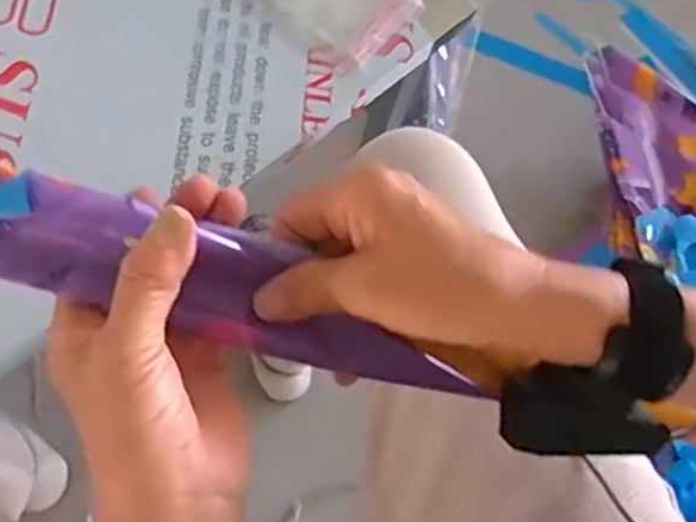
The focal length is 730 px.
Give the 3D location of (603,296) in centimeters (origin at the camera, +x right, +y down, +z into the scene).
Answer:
(10.2, 1.3, 31.0)

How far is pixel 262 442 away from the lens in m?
0.957

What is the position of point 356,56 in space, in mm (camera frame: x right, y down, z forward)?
(8, -175, 611)

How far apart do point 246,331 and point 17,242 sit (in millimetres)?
109

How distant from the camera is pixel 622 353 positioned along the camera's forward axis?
321 millimetres

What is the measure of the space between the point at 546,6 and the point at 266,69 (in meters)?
0.713

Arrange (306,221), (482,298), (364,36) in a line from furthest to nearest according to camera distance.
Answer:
(364,36) → (306,221) → (482,298)

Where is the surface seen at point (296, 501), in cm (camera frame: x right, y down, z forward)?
(-6.6, 28.6, 94.5)

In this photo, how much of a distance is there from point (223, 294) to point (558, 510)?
0.808 feet

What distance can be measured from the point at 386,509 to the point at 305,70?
1.113ft

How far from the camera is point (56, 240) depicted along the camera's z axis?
31.5 cm

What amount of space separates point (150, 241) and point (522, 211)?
854 mm

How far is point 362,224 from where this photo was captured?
320 mm

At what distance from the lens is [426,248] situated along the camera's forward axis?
1.021 feet

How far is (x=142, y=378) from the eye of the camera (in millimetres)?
286

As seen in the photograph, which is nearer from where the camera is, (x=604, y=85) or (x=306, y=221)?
(x=306, y=221)

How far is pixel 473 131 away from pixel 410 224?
1.187 metres

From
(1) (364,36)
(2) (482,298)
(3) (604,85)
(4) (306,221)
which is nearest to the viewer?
(2) (482,298)

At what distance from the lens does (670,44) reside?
3.824ft

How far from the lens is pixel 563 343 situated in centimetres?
31.6

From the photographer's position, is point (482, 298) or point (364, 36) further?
point (364, 36)

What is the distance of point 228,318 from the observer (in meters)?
0.343

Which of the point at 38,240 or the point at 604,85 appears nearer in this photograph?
the point at 38,240
